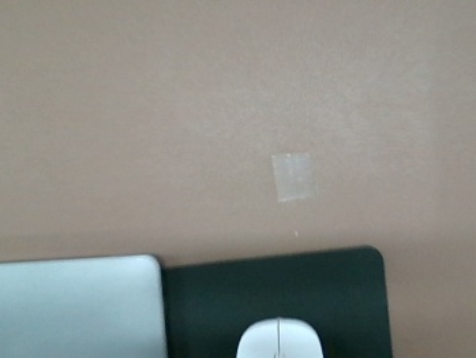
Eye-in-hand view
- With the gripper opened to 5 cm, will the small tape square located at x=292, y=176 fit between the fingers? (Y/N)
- Y
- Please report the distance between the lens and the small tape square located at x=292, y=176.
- It's roughly 345 mm from the lens.
